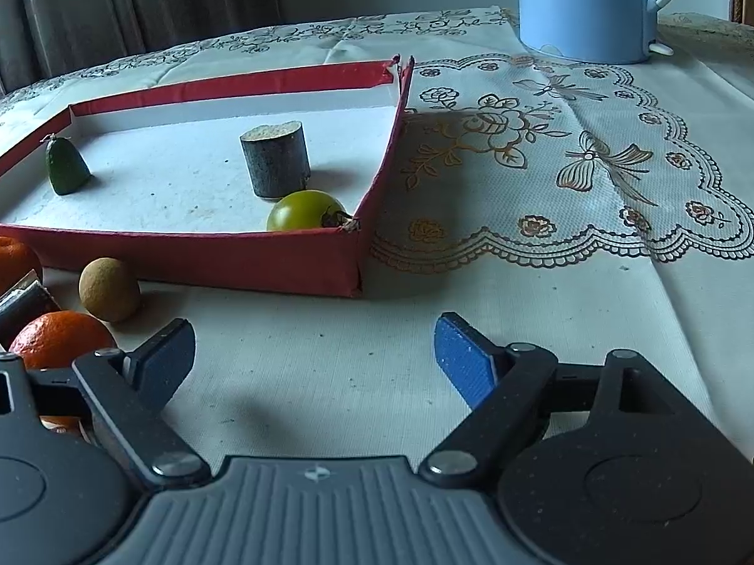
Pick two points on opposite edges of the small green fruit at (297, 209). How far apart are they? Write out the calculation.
Real size ≈ 3.0 cm
Endpoints: (271, 212), (342, 206)
Size in the image = sqrt((342 - 271)^2 + (212 - 206)^2) = 71 px
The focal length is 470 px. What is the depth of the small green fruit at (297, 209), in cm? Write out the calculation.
Depth = focal length * real size / size in the image = 470 * 3.0 / 71 = 19.9 cm
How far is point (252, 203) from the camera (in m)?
0.256
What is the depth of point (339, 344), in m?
0.166
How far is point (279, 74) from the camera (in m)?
0.335
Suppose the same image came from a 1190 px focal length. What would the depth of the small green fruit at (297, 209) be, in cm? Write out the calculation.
Depth = focal length * real size / size in the image = 1190 * 3.0 / 71 = 50.3 cm
